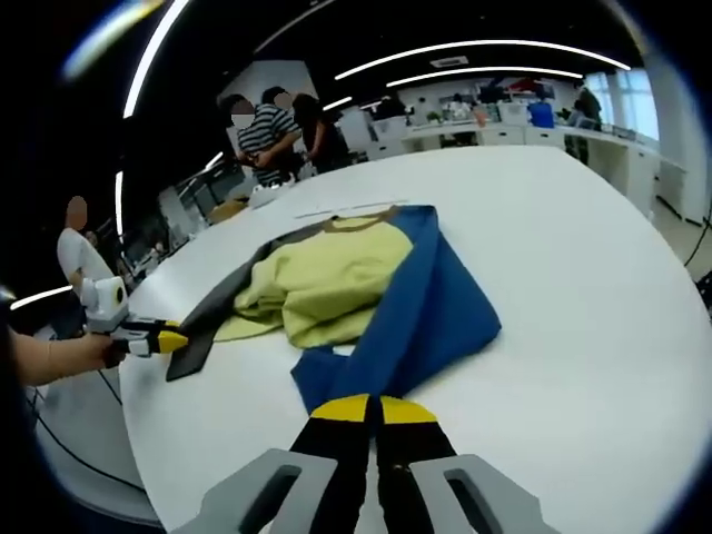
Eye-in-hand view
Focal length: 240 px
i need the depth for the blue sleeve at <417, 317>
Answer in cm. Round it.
14
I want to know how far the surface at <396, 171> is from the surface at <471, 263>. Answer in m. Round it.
0.48
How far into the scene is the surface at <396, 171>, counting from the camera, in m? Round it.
0.60
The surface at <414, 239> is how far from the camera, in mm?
258
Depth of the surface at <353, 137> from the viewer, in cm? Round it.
215
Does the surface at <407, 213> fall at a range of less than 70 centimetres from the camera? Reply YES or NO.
YES.
